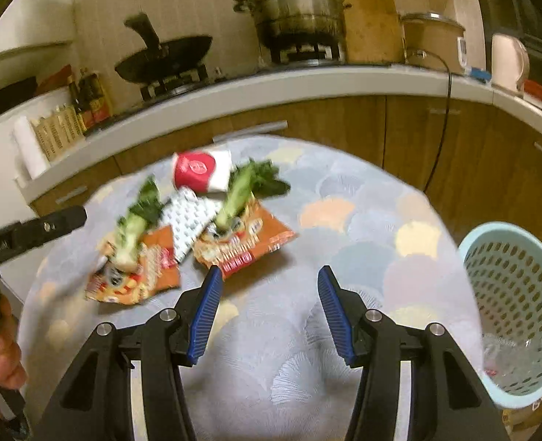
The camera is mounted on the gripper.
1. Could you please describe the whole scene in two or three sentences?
A robot gripper with black fingers is held over a table in a kitchen, where a small pile of items includes orange-brown pieces, green items, something white and crinkled, and a red and white object. A pale green basin stands to the right. Behind the table, a counter with wooden fronts holds a dark pan, a large pot and some bottles.
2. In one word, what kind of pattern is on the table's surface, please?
Spots
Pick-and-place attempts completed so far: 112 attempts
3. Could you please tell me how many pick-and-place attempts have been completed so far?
112 attempts
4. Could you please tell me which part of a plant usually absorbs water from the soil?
The roots
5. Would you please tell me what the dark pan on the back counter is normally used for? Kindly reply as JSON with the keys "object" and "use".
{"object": "pan", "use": "cooking food"}
6. Taking 340 mm as the threshold, is the point at column 196, row 170 beyond it from the camera? Yes or no?
No
